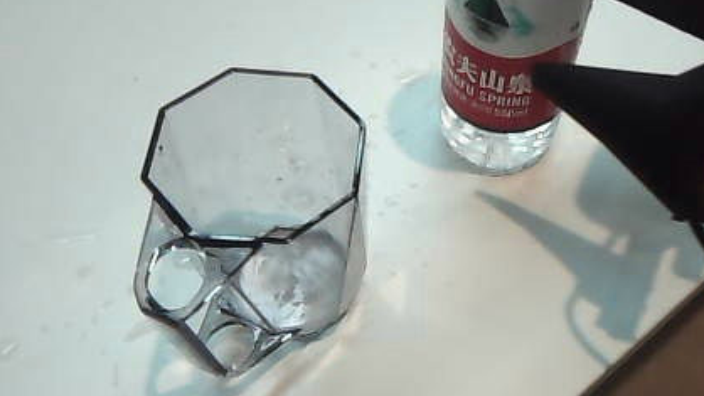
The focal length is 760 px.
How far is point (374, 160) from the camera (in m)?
0.407
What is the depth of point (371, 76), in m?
0.434
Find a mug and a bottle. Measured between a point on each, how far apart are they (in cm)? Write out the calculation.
Mug: at (253, 218), depth ≈ 37.9 cm
Bottle: at (512, 31), depth ≈ 32.4 cm
Difference in the image plane ≈ 14.4 cm
Depth difference = 37.9 - 32.4 = 5.5 cm
Distance = sqrt(difference in the image plane^2 + depth difference^2) = sqrt(14.4^2 + 5.5^2) = 15.4 cm
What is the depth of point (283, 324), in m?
0.333
